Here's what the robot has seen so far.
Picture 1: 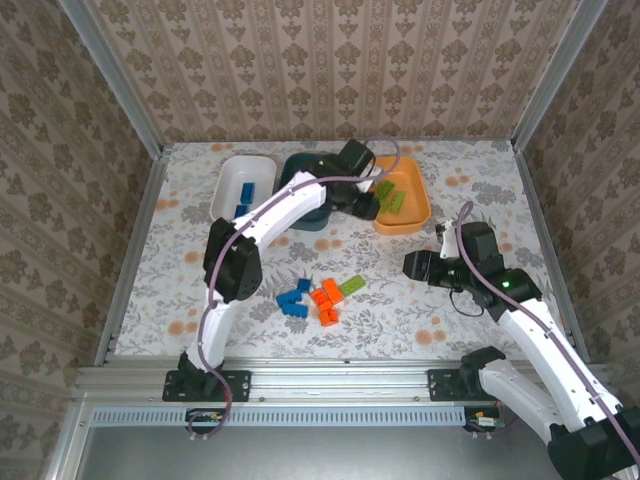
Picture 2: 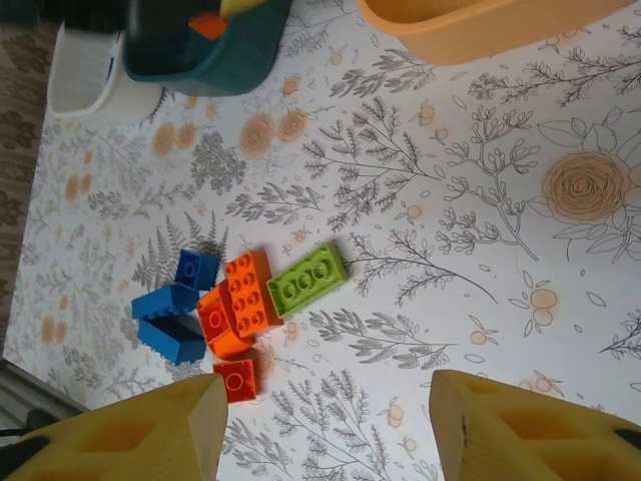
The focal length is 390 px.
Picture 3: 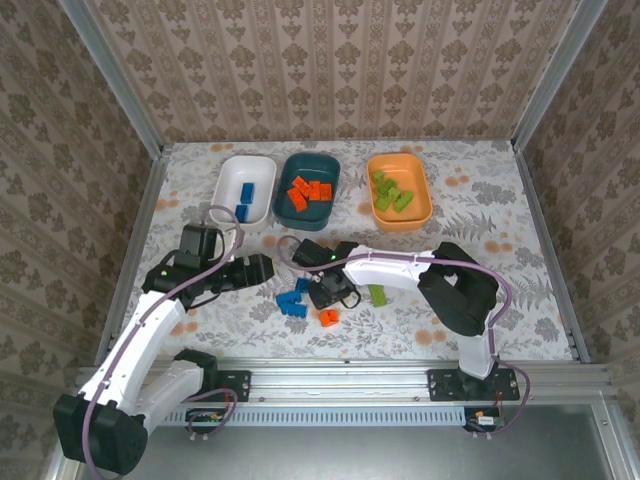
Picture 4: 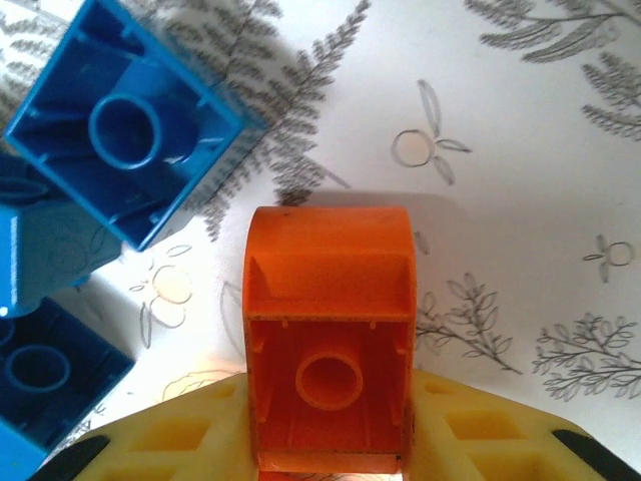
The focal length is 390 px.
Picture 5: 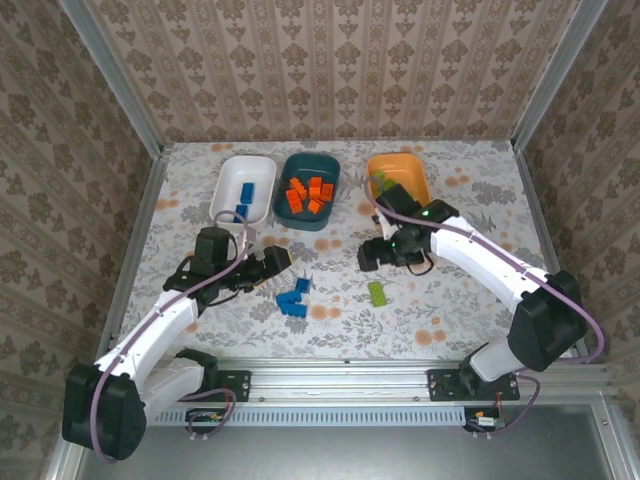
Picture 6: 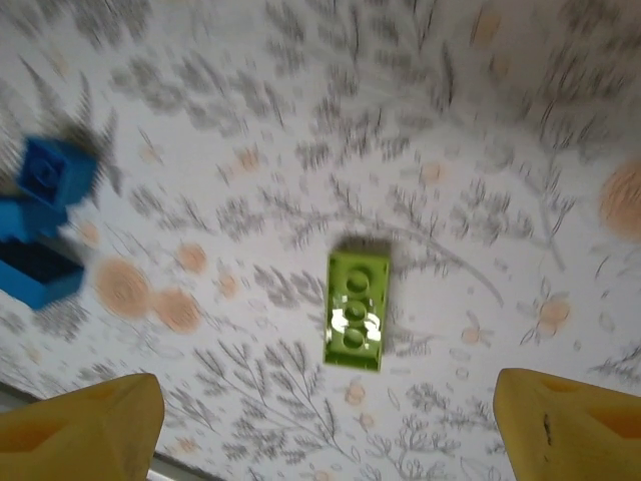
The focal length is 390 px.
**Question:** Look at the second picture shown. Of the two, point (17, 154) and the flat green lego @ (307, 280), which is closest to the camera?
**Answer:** The flat green lego @ (307, 280).

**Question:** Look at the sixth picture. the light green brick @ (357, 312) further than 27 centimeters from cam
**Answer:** No.

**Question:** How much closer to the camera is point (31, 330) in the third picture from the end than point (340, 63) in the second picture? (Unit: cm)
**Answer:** 22.3 centimeters.

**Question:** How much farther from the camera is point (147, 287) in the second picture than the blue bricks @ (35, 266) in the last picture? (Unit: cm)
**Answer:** 18.9 centimeters.

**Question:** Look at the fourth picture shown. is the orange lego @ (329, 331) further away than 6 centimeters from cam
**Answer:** Yes.

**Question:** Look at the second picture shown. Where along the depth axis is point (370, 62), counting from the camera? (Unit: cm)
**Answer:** 30.0 centimeters.

